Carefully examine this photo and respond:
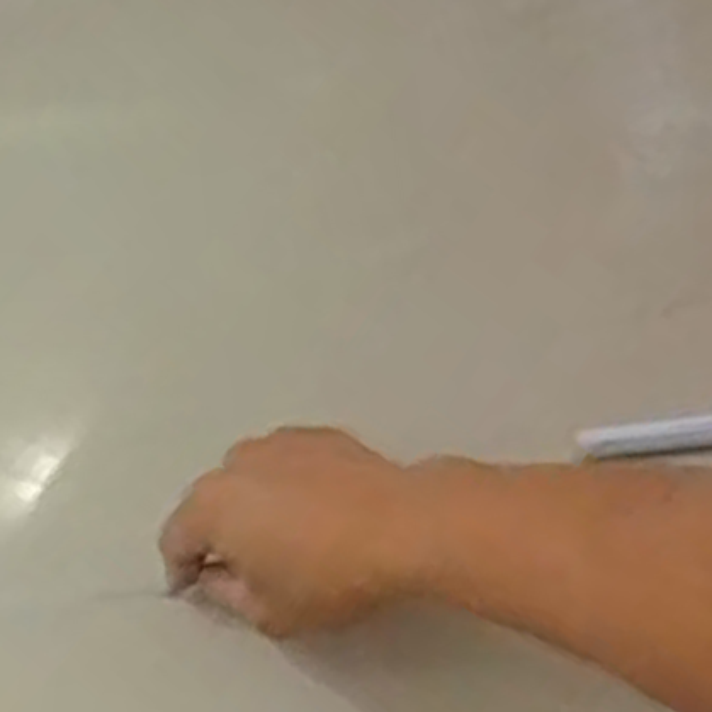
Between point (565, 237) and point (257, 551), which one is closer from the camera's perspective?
point (257, 551)

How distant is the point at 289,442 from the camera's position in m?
0.590

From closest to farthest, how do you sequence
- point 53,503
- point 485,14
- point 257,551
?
point 257,551 < point 53,503 < point 485,14

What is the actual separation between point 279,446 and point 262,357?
6.96 inches

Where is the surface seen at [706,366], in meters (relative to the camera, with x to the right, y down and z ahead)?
(0.190, 0.005, 0.730)

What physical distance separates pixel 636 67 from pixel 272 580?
1.337ft

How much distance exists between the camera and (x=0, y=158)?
0.799 meters

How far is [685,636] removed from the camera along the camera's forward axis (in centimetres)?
41.1

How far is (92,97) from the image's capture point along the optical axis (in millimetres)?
835

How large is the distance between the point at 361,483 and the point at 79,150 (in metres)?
0.352

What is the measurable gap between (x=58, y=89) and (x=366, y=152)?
0.209 meters

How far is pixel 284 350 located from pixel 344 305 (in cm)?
4.3

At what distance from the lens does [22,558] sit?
0.731 metres

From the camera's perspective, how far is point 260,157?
30.87 inches

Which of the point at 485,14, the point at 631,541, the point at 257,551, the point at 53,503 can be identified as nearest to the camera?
the point at 631,541

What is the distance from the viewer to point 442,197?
772 mm

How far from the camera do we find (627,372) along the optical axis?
730mm

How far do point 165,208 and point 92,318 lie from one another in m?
0.075

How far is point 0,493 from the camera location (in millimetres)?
734

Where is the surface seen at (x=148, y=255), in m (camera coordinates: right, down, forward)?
(-0.118, -0.057, 0.758)

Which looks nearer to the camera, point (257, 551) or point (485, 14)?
point (257, 551)

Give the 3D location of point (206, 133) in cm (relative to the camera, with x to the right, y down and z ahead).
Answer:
(-9.0, -13.4, 79.7)

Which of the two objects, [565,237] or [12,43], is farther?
[12,43]
